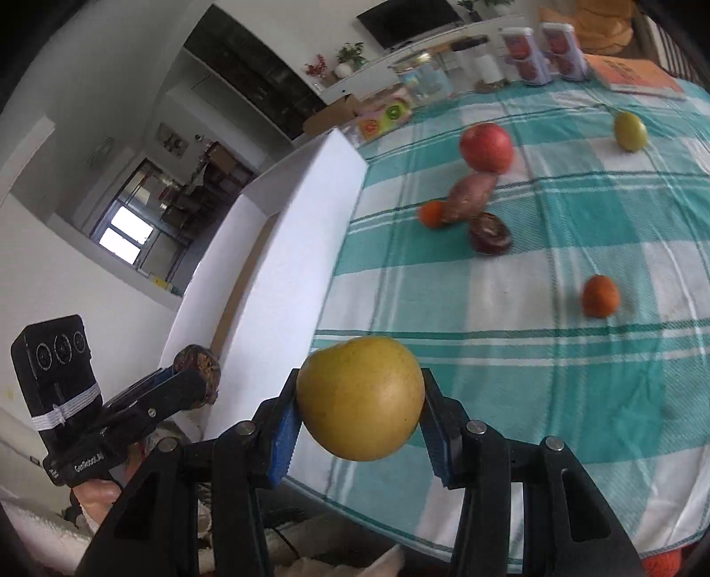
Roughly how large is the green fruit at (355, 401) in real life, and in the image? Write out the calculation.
True span ~ 4.5 cm
Edge pixels: (302, 420), (423, 379)
Span in the image = sqrt((423 - 302)**2 + (420 - 379)**2) = 128 px
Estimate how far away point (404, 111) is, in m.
0.443
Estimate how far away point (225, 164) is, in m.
3.432
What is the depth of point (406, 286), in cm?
27.9
